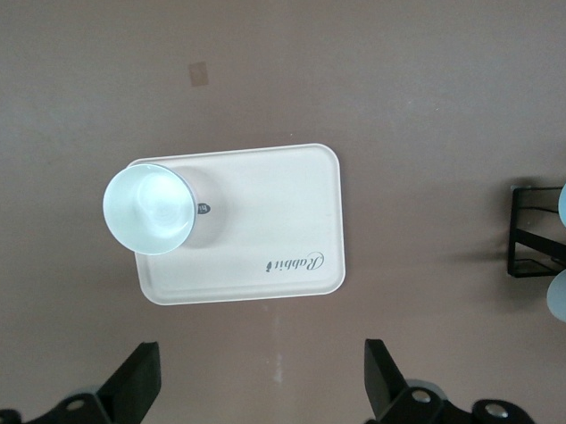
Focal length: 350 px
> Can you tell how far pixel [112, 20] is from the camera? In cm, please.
46.0cm
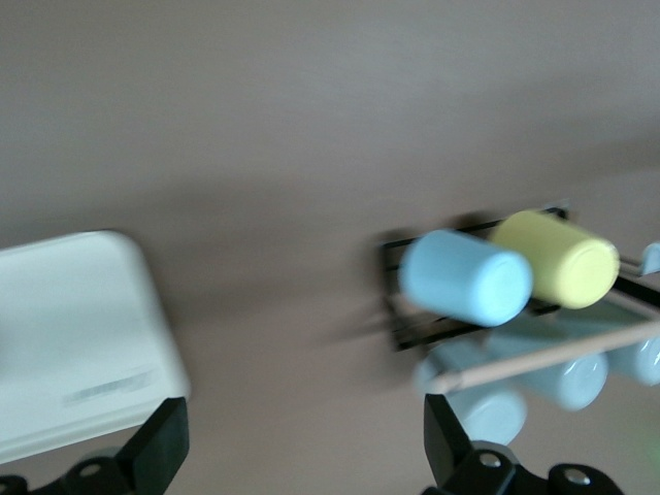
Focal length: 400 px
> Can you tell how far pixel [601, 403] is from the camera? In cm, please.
57.9cm
